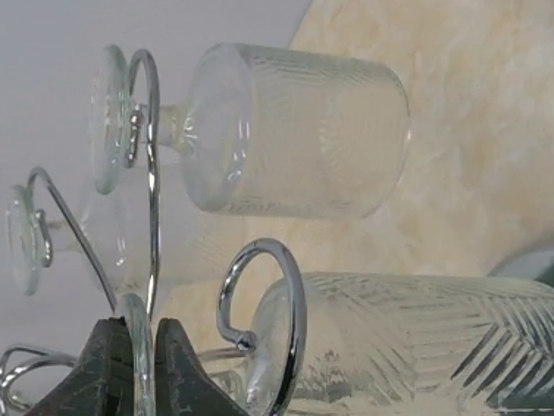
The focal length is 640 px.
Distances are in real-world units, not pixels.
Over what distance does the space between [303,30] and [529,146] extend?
29.0 centimetres

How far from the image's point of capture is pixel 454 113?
1.751 feet

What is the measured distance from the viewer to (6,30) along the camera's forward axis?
0.55m

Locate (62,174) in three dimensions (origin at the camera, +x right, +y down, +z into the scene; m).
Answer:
(-0.236, -0.038, 0.673)

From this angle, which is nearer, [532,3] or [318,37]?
[532,3]

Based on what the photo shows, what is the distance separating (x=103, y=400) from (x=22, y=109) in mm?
575

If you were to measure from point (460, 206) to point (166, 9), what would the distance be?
0.32 m

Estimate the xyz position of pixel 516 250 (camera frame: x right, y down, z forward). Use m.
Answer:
(0.165, 0.031, 0.483)

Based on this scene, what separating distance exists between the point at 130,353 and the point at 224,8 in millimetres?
574

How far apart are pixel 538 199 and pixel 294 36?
1.076ft

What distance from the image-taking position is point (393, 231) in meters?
0.57

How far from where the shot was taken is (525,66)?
49.1 cm

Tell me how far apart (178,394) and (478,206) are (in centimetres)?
44.8

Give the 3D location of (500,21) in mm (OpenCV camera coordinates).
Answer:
(160, -136, 509)

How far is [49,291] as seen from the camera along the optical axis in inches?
30.59

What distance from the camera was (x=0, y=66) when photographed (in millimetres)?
563

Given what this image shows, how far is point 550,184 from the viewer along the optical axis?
0.47 metres

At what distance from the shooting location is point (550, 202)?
468mm

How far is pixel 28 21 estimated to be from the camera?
550 mm
